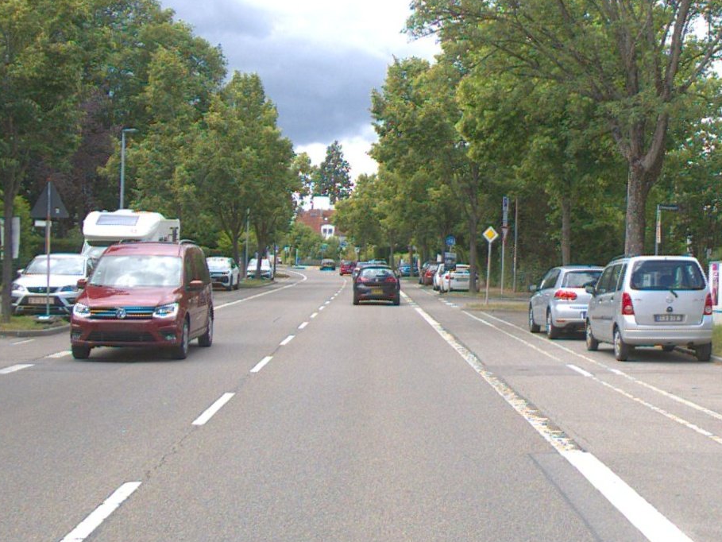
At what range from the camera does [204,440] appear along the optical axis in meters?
11.2

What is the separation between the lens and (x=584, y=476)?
30.8 feet

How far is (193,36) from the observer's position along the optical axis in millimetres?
63411

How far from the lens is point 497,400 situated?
14.8 m

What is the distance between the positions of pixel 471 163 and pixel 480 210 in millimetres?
12354

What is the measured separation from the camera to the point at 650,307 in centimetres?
2053

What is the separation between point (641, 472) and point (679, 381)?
7.89 meters

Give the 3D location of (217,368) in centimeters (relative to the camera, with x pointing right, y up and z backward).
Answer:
(-208, -135, -1879)

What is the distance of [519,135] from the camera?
41583 mm

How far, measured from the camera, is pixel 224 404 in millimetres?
14194

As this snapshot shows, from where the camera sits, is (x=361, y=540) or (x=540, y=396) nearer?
(x=361, y=540)

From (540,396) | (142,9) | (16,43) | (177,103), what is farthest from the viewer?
(142,9)

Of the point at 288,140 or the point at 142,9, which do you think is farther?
the point at 288,140

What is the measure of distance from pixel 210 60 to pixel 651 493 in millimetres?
56776

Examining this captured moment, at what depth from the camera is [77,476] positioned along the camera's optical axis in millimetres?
9427

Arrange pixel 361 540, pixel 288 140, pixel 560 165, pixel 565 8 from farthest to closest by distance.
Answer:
pixel 288 140
pixel 560 165
pixel 565 8
pixel 361 540

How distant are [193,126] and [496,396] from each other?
128 ft

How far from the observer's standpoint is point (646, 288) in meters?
20.6

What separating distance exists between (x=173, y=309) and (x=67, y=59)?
30.0ft

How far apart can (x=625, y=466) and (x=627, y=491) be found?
1.07 m

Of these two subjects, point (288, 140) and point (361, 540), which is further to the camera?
point (288, 140)

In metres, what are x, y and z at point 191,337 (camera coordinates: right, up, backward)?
(-2.70, -1.02, -20.82)

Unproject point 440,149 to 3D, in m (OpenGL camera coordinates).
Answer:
(3.66, 5.32, -59.13)
